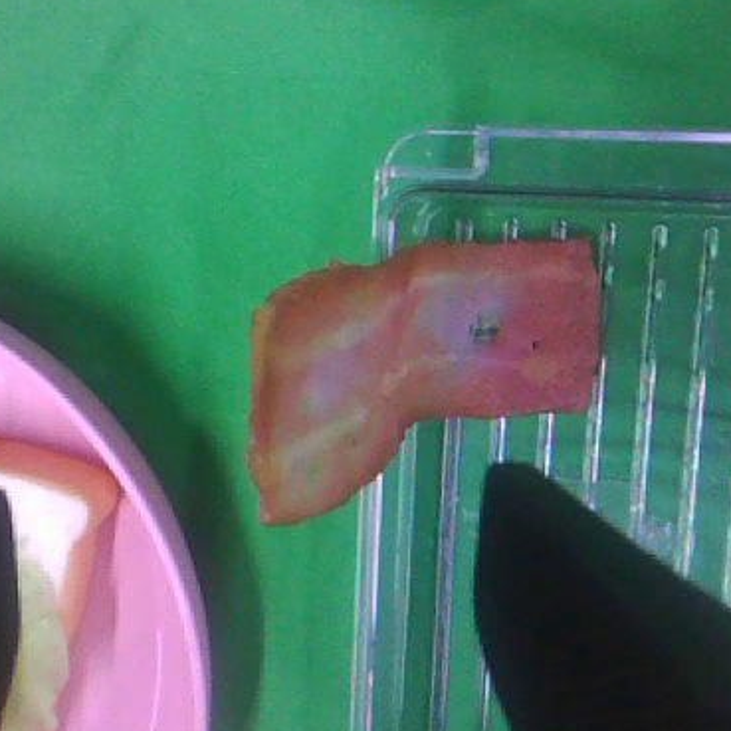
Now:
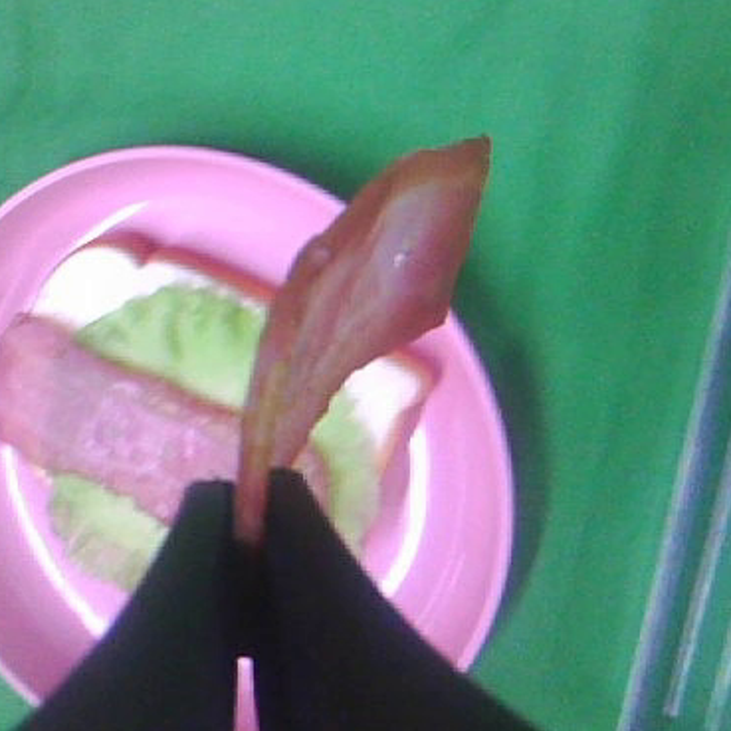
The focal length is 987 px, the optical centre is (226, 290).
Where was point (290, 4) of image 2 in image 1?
out of view
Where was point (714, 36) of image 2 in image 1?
[356, 54]
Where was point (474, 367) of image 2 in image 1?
[144, 483]
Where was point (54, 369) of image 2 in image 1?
out of view
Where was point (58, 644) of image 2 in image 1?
out of view
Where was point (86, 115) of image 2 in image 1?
out of view
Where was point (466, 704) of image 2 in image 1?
on the gripper
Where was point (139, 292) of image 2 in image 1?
out of view
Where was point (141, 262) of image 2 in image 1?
out of view
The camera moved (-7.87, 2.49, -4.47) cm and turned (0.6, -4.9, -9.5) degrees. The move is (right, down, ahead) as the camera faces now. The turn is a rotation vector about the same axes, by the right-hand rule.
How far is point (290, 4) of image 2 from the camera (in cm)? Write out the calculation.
Same point in image 1: out of view, so can't triangulate
Estimated depth ≈ 33.1 cm
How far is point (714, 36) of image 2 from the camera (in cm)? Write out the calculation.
Same point in image 1: (356, 54)
Lens distortion: small
Without the rotation = (356, 54) rotated by (-0.6, 4.9, 9.5) degrees = (479, 93)
Shift in x = 479 - 714 = -235 px
Pixels from centre = 479 - 226 = 253 px
Depth = (focal length × move right - pixels from centre × move ahead) / shift = (987 × (-7.87) - 253 × (-4.47)) / (-235) = (-7767.69 - (-1130.91)) / (-235) = -6636.78 / (-235) = 28.2 cm
